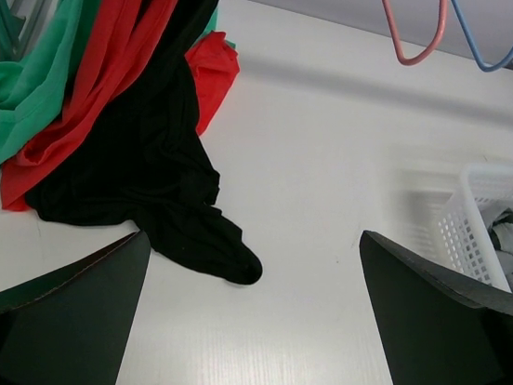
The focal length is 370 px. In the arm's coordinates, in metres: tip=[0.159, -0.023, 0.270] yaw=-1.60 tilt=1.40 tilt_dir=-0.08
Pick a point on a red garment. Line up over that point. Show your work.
Red garment: pixel (128, 28)
Spot straight below the gripper: (187, 336)
Error right in the picture ≈ -0.076 m
Error up in the picture ≈ 0.156 m
Picture right, in the arm's axes = (cos(yaw), sin(yaw)) = (cos(-1.60), sin(-1.60)) = (-0.029, -1.000)
Picture up, in the arm's axes = (-sin(yaw), cos(yaw)) = (1.000, -0.029)
Move = error right × picture right + error up × picture up = -0.076 × (-0.029, -1.000) + 0.156 × (1.000, -0.029) = (0.158, 0.071) m
Target = tip + move = (0.159, -0.023) + (0.158, 0.071) = (0.317, 0.048) m
Distance to move = √(0.158² + 0.071²) = 0.173 m
Already lined up (within 0.02 m)? 0.173 ≥ 0.02, so no
